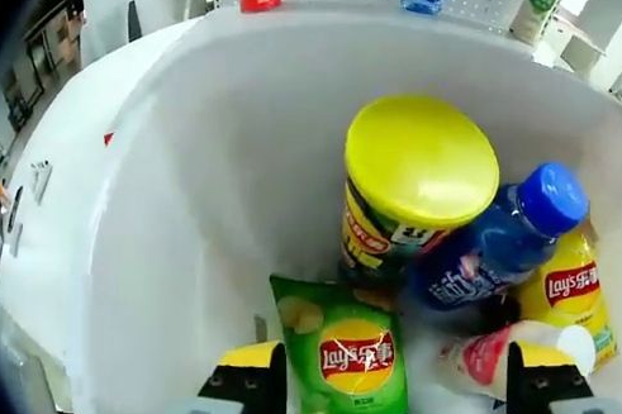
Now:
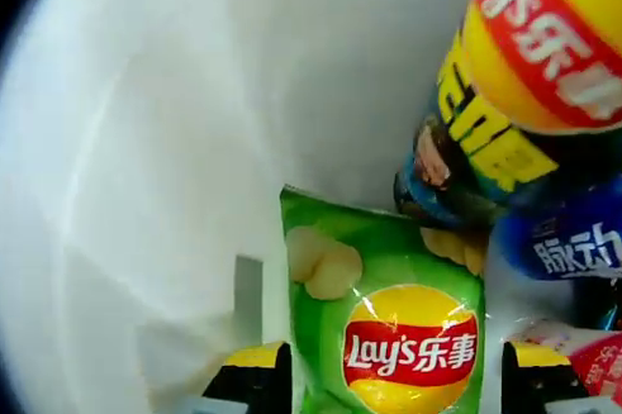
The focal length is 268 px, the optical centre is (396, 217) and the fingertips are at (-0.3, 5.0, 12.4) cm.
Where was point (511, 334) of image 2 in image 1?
[435, 349]
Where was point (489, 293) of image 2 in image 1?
[412, 324]
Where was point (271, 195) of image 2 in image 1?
[265, 280]
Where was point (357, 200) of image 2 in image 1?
[315, 277]
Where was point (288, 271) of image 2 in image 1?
[281, 322]
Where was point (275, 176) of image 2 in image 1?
[266, 269]
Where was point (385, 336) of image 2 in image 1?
[340, 347]
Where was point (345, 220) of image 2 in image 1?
[309, 289]
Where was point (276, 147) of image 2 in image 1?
[265, 252]
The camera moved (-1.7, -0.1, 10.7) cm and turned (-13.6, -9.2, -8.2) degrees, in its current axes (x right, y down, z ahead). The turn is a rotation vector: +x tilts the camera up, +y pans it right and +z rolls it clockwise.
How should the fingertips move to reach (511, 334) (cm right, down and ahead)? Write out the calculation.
Same point in image 1: (435, 349)
Lens distortion: too large to triangulate
Depth ≈ 17.3 cm
Right of the camera ≈ 8.6 cm
Down from the camera ≈ 8.8 cm
Offset = (right, down, depth) - fingertips = (8.6, 8.8, 17.3) - (-0.3, 5.0, 12.4) = (8.9, 3.8, 4.9) cm
Is that point where the fingertips would close? no
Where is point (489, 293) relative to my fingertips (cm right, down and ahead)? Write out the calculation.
Same point in image 1: (412, 324)
Lens distortion: too large to triangulate
Depth ≈ 18.0 cm
Right of the camera ≈ 6.8 cm
Down from the camera ≈ 5.5 cm
Offset = (right, down, depth) - fingertips = (6.8, 5.5, 18.0) - (-0.3, 5.0, 12.4) = (7.1, 0.5, 5.6) cm
Is that point where the fingertips would close? no
